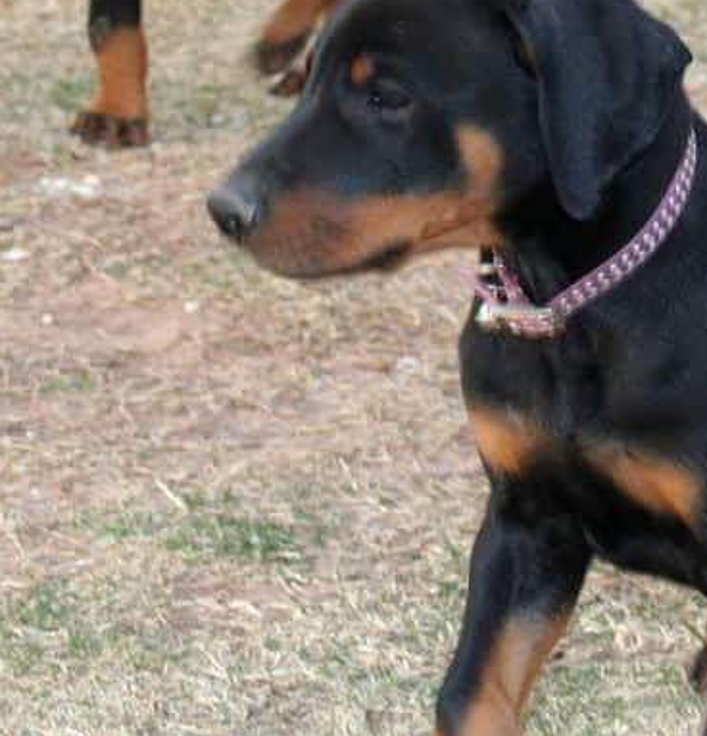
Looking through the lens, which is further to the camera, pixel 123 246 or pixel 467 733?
pixel 123 246

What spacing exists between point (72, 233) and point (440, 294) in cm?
97

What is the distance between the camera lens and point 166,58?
25.1 ft

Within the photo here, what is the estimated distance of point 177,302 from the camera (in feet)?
18.4

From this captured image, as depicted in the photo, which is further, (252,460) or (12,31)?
(12,31)

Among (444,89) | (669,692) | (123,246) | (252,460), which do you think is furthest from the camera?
(123,246)

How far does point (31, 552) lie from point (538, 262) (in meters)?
1.62

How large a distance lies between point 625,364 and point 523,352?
0.14 m

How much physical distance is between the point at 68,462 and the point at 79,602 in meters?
0.62

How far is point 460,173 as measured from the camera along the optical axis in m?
2.99

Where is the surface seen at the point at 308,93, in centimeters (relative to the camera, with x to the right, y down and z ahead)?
(-6, -34, 309)

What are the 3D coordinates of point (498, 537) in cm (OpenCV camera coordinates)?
(19, 22, 327)

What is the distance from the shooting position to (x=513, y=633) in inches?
129

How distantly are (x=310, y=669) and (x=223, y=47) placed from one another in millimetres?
4071

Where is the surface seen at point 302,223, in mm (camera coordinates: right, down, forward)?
(-60, -171, 2989)

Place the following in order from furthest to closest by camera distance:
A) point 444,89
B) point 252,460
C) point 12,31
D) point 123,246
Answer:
1. point 12,31
2. point 123,246
3. point 252,460
4. point 444,89

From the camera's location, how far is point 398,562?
438cm

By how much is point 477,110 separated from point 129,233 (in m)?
3.14

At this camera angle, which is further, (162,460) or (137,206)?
(137,206)

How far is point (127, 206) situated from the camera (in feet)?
20.4

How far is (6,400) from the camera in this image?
5088mm

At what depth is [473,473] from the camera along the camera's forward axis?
15.5 ft

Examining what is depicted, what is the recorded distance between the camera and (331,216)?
2.98 m
